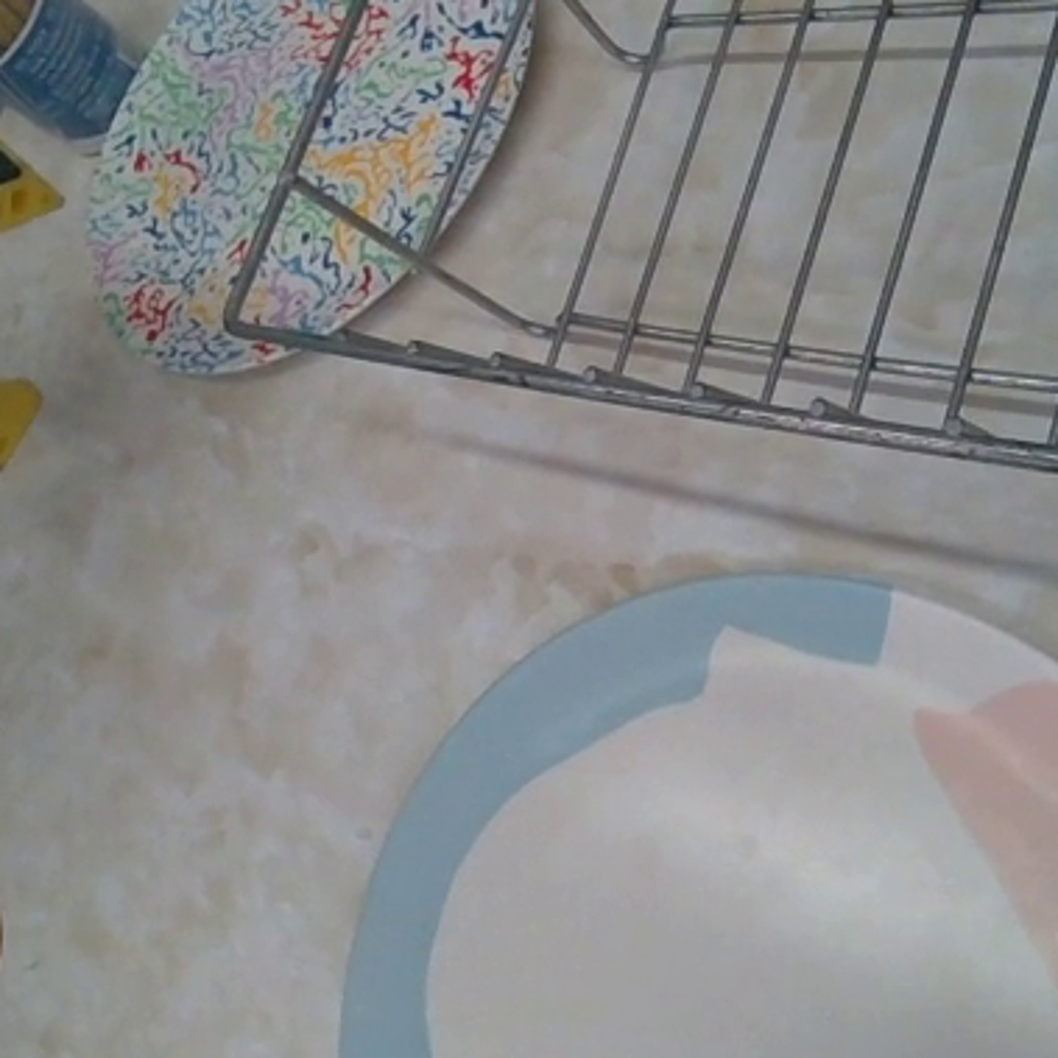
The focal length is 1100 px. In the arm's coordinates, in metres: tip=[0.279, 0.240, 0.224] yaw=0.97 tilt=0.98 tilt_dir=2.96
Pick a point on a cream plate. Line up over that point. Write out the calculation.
Cream plate: pixel (749, 869)
Spot straight below the gripper: (985, 927)
Gap right in the picture ≈ -0.058 m
Gap up in the picture ≈ 0.015 m
Picture right, in the arm's axes = (cos(yaw), sin(yaw)) = (cos(0.97), sin(0.97)) = (0.565, 0.825)
Picture up, in the arm's axes = (-sin(yaw), cos(yaw)) = (-0.825, 0.565)
Move = gap right * picture right + gap up * picture up = -0.058 * (0.565, 0.825) + 0.015 * (-0.825, 0.565) = (-0.045, -0.039) m
New position = tip + move = (0.279, 0.240) + (-0.045, -0.039) = (0.234, 0.201) m
Distance to move = sqrt((-0.045)^2 + (-0.039)^2) = 0.060 m
Lined up before moving (within 0.02 m)? 0.060 >= 0.02, so no
